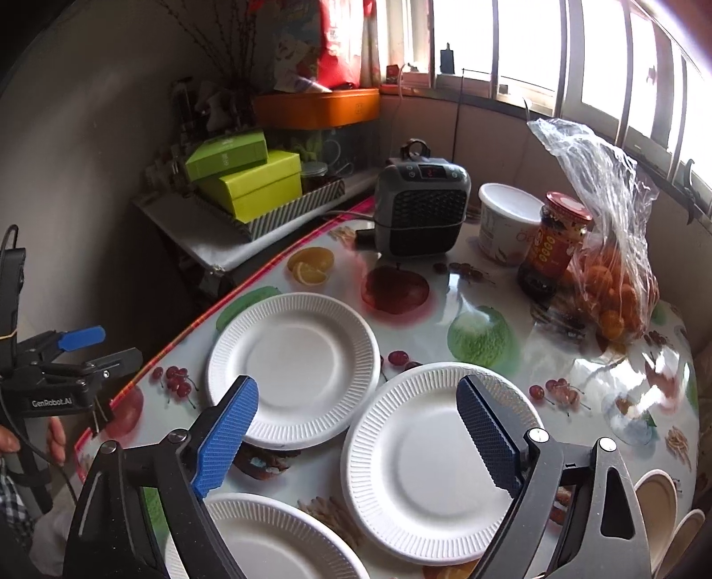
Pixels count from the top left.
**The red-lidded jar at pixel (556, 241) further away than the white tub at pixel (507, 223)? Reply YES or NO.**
NO

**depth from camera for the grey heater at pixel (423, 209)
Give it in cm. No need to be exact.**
It's about 30 cm away.

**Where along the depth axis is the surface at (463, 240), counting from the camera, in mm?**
Somewhere near 404 mm.

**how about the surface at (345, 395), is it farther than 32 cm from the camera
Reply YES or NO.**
NO

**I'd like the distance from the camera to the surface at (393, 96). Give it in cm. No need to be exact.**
That's 50 cm.

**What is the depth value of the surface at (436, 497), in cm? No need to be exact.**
17 cm from the camera.

